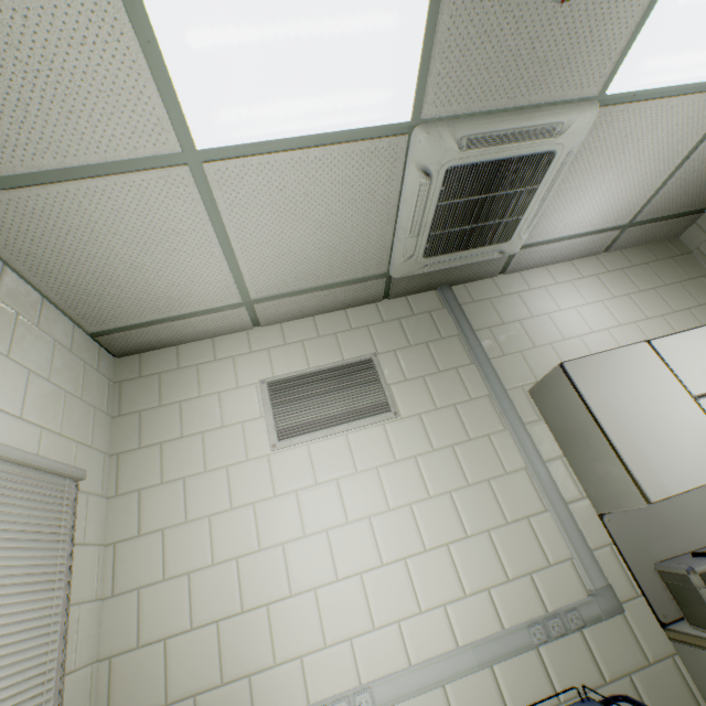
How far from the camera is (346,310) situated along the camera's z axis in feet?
8.92

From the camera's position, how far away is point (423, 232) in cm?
214

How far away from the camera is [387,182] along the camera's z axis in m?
1.86

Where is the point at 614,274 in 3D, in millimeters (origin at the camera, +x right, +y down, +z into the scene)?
(2202, -663, 2967)

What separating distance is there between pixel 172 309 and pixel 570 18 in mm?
2420

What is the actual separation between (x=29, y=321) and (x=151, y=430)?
0.87 metres

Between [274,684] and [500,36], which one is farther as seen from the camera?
[274,684]

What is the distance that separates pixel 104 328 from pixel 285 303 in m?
1.12

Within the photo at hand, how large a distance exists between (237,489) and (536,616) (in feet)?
5.66

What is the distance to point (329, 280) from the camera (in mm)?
2391

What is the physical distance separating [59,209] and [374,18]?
1.48 meters

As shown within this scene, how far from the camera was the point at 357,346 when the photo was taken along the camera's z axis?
8.41ft

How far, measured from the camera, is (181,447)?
2180mm

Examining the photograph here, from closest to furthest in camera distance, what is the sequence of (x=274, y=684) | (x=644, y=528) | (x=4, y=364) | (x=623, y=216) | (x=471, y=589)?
(x=4, y=364), (x=274, y=684), (x=471, y=589), (x=644, y=528), (x=623, y=216)

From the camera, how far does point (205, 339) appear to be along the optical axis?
8.40 feet

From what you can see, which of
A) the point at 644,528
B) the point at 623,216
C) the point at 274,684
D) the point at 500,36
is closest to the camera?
the point at 500,36

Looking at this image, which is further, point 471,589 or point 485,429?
point 485,429

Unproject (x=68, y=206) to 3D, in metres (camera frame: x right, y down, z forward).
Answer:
(-1.22, -0.63, 1.52)

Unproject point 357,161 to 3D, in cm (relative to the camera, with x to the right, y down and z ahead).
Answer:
(2, -93, 171)

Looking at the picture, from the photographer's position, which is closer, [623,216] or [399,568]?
[399,568]

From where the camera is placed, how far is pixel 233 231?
72.9 inches

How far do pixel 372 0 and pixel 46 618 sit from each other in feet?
8.58

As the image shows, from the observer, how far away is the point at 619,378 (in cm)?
202
